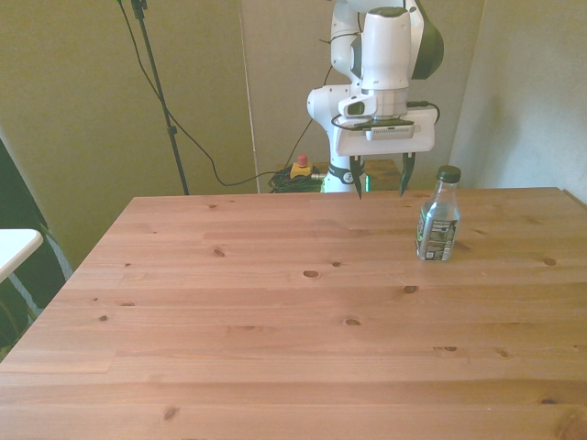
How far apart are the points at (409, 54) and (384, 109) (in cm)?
9.8
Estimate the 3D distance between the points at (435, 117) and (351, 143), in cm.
16.6
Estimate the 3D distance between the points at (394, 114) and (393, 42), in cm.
11.9
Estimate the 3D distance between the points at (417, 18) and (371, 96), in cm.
22.5
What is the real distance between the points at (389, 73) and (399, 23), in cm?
7.8
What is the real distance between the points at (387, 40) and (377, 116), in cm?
12.6
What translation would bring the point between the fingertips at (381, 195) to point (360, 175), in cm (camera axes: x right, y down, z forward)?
-4.9, -4.0, -3.0
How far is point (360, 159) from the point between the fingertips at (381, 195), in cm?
9.9
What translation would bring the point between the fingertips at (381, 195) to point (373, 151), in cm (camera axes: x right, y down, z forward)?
-2.9, -8.3, -6.0
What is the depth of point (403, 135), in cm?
69.9
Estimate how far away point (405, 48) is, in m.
0.616
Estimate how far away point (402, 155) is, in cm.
73.6
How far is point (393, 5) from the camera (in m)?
0.784
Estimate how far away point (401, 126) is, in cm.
69.4
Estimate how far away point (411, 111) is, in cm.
69.2
